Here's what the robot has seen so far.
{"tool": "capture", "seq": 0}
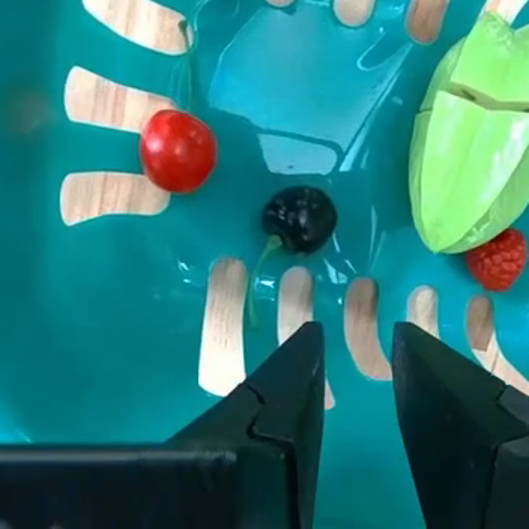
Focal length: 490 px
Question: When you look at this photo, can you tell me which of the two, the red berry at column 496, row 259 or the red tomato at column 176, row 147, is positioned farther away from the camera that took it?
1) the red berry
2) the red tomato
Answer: 1

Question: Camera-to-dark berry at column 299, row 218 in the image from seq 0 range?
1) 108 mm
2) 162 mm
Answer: 2

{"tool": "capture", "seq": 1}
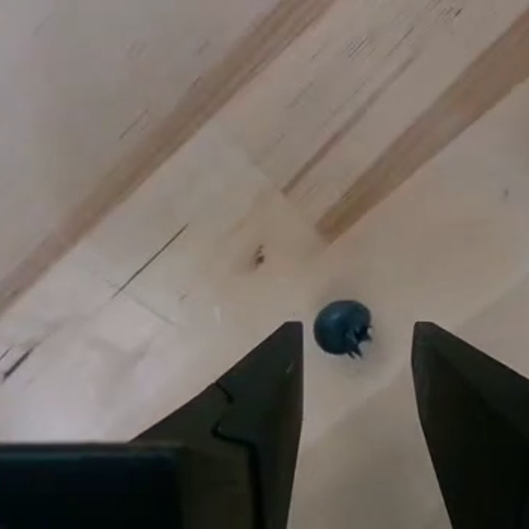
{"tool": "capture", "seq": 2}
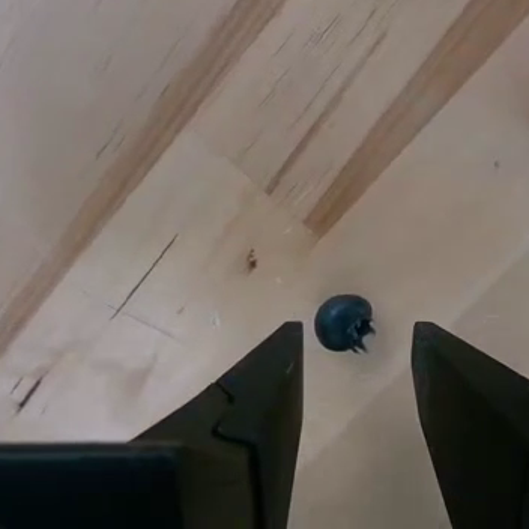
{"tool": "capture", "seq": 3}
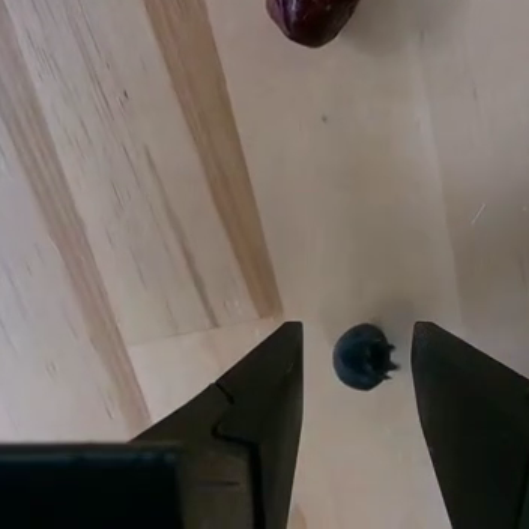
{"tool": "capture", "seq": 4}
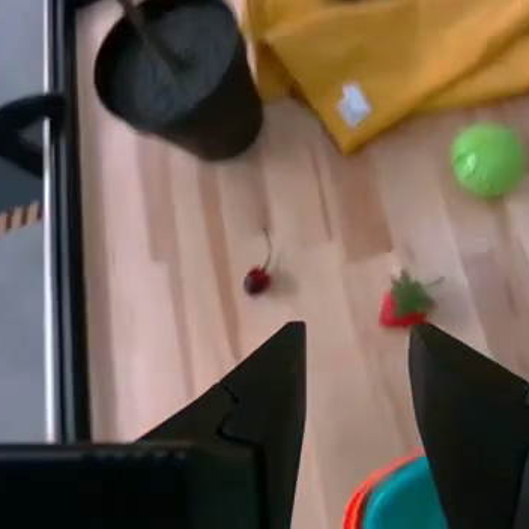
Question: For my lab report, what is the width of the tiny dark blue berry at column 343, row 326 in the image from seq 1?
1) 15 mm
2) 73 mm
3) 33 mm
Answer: 1

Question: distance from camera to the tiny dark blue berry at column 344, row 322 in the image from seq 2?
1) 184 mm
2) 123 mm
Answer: 2

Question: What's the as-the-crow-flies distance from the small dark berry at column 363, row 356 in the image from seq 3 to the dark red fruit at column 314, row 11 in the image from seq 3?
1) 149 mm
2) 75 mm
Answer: 2

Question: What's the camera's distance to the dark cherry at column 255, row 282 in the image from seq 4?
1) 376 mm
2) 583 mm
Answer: 1

